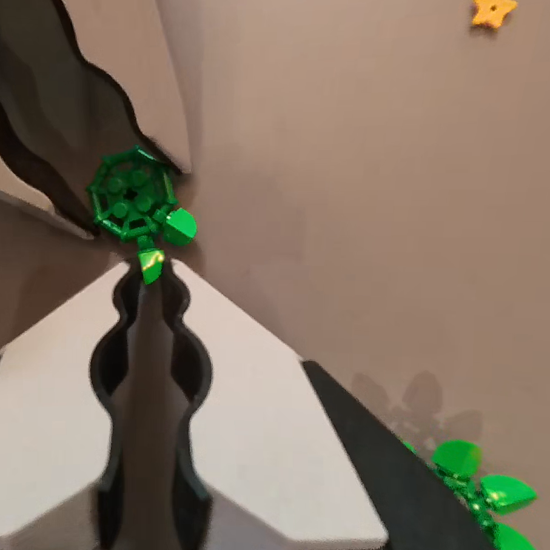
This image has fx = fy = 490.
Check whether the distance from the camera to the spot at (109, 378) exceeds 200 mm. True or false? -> false
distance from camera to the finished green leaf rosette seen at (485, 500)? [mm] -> It's 144 mm away.
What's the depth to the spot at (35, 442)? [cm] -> 6.8 cm.
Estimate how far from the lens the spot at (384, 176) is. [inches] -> 6.3 in.
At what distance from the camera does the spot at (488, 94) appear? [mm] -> That's 158 mm.
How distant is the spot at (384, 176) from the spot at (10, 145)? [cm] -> It's about 10.9 cm.
